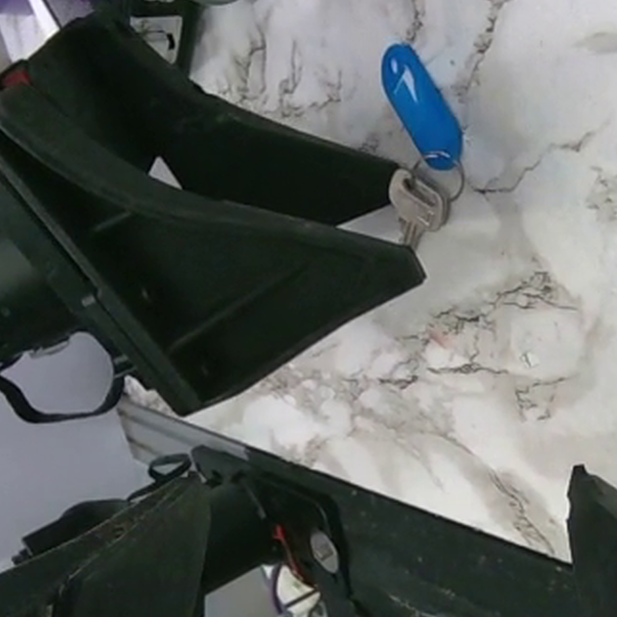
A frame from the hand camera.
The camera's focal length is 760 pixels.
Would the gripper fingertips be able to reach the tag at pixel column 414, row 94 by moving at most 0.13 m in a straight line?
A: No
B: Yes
A

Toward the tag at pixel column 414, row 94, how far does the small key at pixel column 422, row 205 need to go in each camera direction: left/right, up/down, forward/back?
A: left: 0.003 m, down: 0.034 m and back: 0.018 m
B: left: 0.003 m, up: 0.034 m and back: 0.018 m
B

